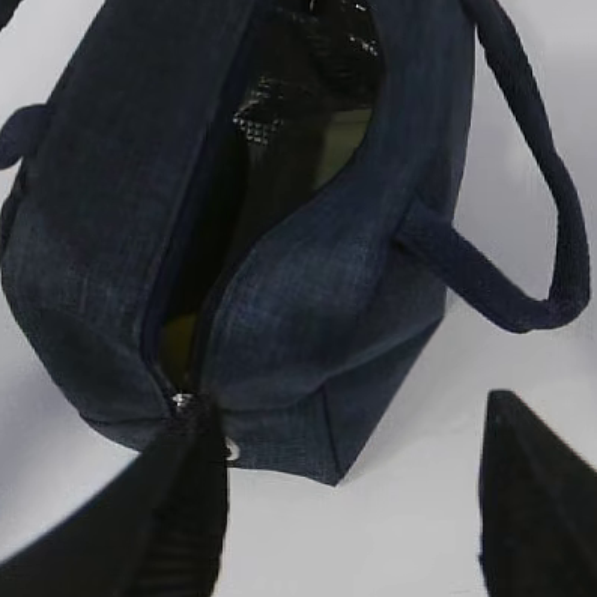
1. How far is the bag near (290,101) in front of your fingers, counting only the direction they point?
That'd be 14.1 inches.
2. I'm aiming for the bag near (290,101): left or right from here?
That's left.
